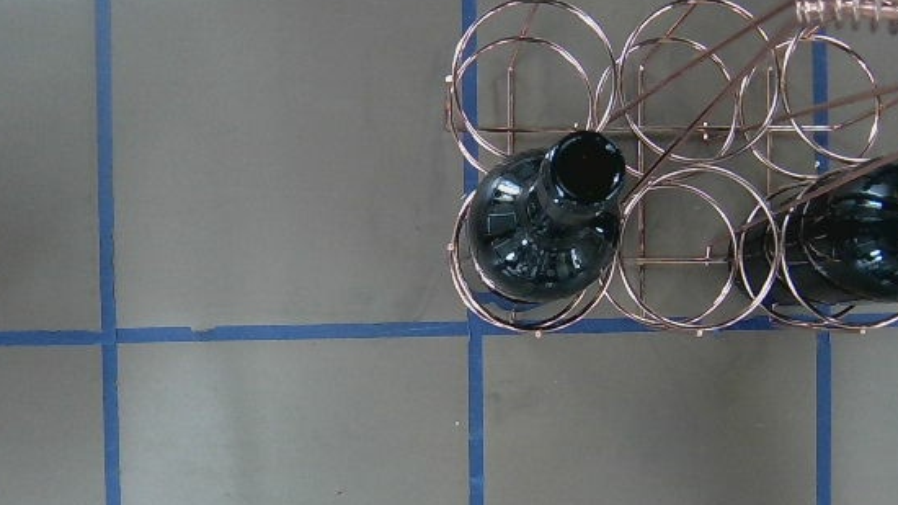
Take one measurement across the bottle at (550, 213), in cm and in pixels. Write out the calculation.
Physical size ~ 6.8 cm
Edges: (526, 153), (581, 291)
Size in pixels = sqrt((581 - 526)**2 + (291 - 153)**2) = 149 px
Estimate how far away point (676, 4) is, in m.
0.456
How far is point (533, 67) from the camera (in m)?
0.505
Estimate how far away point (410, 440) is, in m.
0.510
